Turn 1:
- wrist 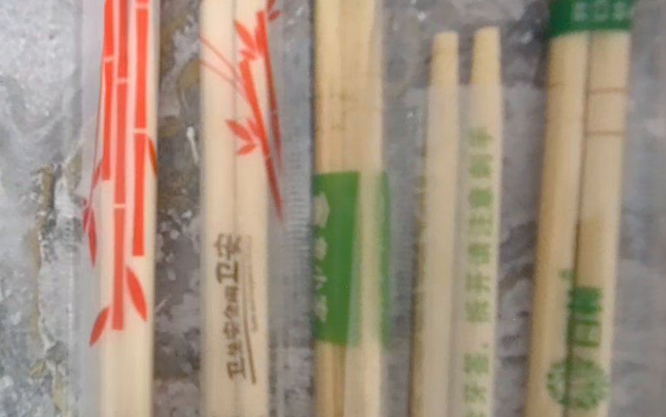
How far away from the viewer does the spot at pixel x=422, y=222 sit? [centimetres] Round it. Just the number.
11
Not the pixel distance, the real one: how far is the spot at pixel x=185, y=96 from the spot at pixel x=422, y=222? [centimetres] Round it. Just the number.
5
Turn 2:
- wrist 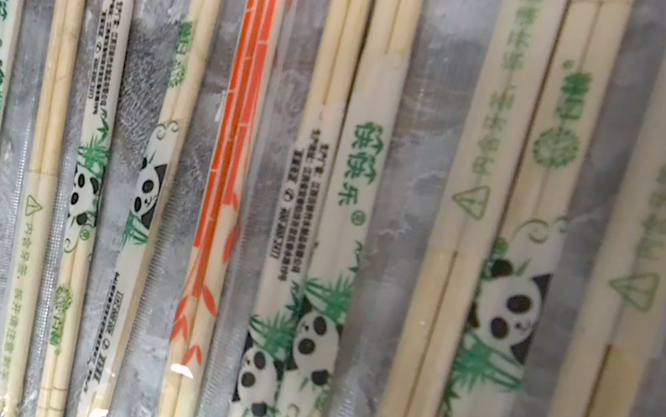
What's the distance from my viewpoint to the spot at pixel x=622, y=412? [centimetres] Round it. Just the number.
14
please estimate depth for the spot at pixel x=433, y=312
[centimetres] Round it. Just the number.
14
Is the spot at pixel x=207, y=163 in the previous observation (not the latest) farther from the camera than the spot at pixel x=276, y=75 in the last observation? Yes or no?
no
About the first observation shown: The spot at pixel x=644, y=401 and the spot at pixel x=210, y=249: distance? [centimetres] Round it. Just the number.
7
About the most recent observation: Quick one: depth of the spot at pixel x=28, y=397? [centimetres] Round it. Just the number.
17
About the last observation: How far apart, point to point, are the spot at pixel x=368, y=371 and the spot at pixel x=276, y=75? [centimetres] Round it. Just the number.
8
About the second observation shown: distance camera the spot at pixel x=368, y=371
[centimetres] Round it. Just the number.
15
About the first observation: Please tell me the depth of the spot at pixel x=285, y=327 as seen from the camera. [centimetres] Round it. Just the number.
11
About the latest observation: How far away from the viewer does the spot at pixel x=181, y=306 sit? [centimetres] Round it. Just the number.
16
